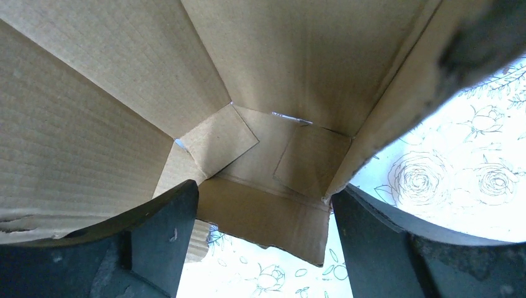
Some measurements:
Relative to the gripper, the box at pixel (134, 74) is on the left.
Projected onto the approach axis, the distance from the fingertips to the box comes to 13 mm.
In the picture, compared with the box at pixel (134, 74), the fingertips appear lower.
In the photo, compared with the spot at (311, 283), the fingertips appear higher.
